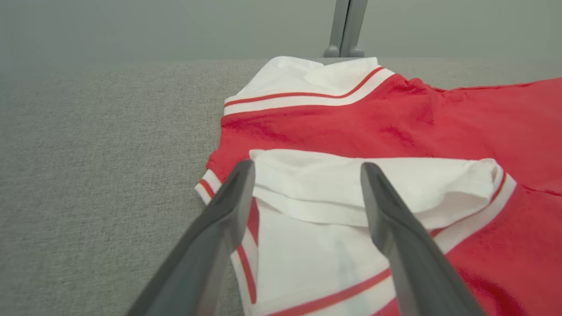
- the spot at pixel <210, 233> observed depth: 7.5 cm
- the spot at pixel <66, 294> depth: 13.3 cm
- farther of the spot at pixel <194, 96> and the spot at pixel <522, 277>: the spot at pixel <194, 96>
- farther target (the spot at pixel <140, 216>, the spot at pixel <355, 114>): the spot at pixel <355, 114>
